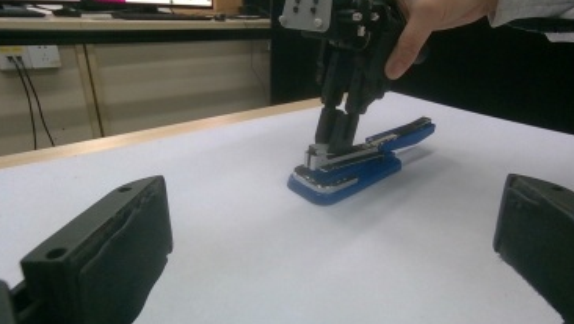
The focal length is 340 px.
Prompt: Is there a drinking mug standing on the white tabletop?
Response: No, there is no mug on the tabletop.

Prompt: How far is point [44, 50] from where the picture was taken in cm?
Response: ~112.3 cm

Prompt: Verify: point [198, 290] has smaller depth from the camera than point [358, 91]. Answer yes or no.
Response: yes

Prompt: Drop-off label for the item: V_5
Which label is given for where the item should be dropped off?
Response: V_5

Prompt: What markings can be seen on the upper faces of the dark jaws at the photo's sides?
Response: Small round holes

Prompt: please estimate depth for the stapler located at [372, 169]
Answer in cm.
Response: ~35.4 cm

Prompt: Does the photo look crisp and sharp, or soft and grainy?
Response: Soft and a bit grainy

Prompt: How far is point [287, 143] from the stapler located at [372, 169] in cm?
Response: ~12.8 cm

